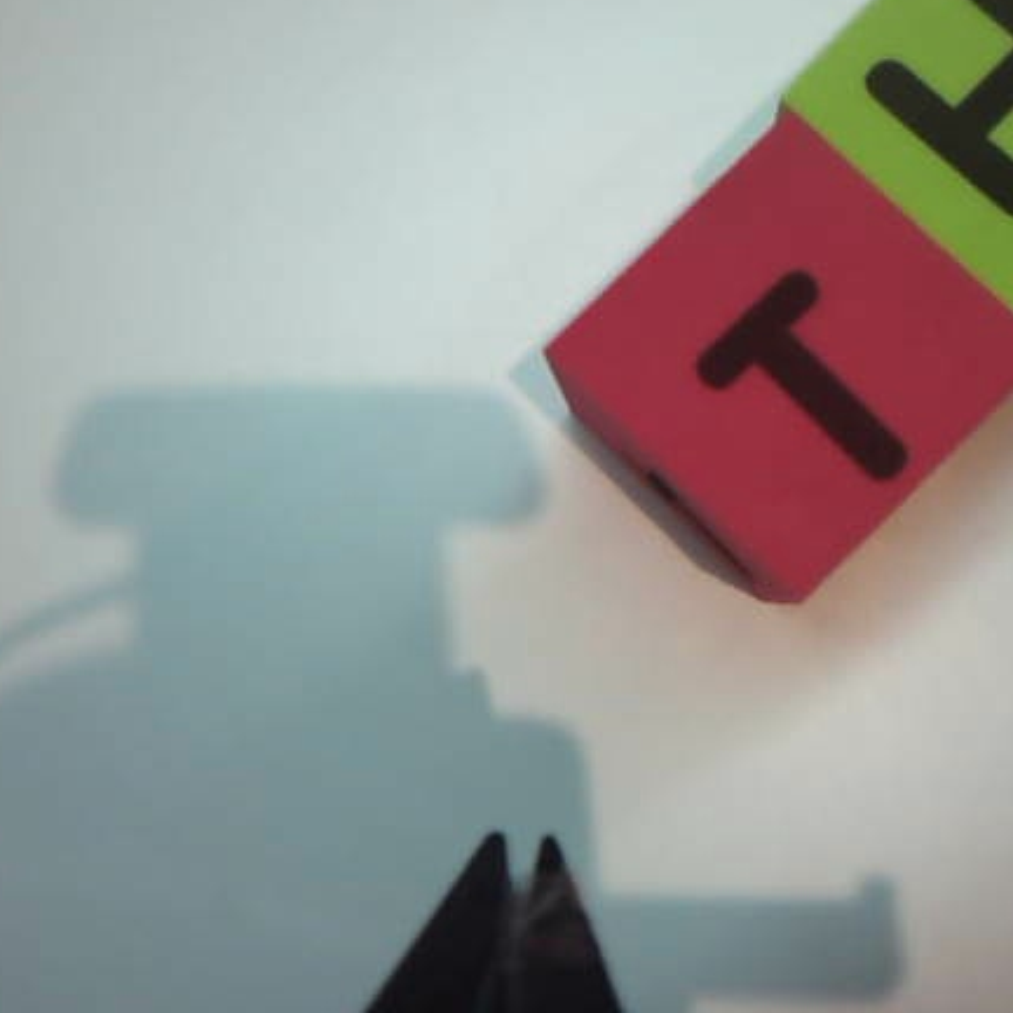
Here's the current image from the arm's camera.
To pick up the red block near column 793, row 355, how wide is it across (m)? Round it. 0.05
